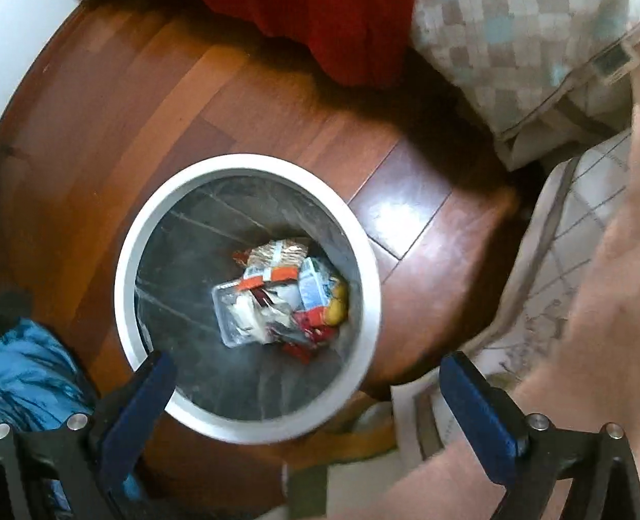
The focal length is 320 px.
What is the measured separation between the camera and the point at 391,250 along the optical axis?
486 millimetres

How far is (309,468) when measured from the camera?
0.865 feet

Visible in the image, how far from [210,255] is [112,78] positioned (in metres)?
0.684

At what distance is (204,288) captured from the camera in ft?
1.275

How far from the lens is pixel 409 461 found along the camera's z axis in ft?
0.694

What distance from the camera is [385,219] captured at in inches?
19.30

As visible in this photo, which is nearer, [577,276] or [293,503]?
[577,276]

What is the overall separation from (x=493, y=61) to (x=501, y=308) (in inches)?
9.97

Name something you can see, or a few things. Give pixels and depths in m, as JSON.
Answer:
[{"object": "round white-rimmed trash bin", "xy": [155, 216], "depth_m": 0.266}]

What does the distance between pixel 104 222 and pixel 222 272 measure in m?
0.389

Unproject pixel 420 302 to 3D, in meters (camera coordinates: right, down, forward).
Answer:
(0.156, 0.065, 0.474)

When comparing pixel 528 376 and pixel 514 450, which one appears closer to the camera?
pixel 514 450

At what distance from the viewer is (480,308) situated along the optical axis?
18.03 inches

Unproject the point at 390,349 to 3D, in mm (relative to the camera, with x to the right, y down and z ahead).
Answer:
(110, 138, 476)

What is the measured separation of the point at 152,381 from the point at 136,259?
223mm

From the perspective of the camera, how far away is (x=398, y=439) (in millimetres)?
248

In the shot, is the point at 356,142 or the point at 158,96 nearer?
the point at 356,142

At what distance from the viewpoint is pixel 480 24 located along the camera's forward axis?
0.675 feet
